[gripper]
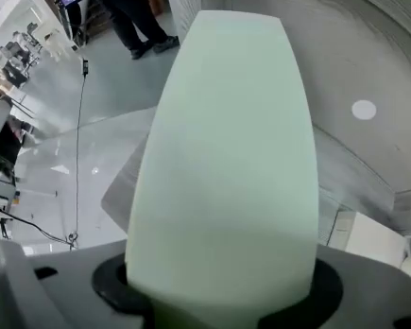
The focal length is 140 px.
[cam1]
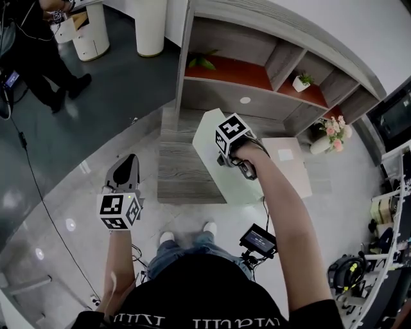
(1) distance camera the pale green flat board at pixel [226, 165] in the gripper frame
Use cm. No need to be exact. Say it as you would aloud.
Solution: Seven centimetres
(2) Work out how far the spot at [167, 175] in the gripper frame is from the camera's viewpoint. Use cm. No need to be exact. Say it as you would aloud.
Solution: Seven centimetres
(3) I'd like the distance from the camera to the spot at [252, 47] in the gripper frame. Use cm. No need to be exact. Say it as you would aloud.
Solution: Nine centimetres
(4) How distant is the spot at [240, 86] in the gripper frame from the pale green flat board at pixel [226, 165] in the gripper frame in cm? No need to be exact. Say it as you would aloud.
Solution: Five centimetres
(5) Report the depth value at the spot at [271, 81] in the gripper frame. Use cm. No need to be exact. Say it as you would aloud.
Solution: Eight centimetres
